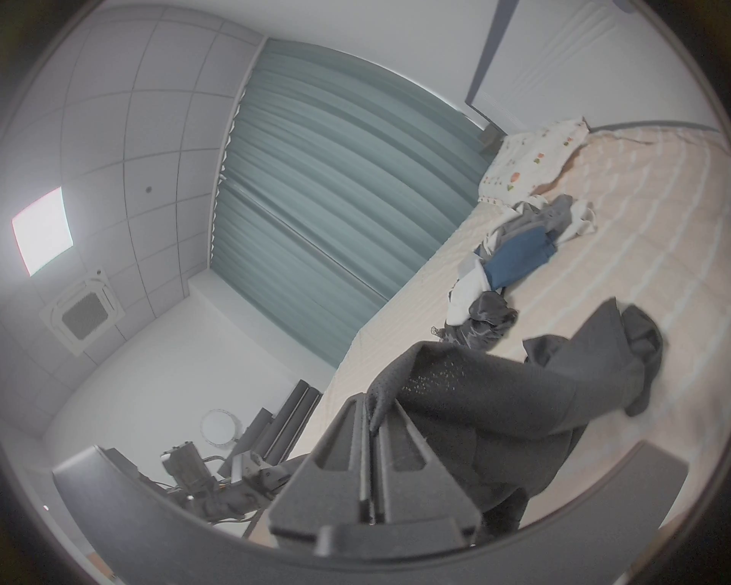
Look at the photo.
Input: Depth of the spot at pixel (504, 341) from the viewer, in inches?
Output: 14.0
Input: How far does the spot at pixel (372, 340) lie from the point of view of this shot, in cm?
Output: 127.7
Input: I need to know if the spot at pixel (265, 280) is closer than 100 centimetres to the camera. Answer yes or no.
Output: No
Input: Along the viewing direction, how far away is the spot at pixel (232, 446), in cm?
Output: 182.7
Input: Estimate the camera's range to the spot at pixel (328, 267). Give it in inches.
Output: 81.9
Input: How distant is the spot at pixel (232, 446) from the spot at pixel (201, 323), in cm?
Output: 188.2
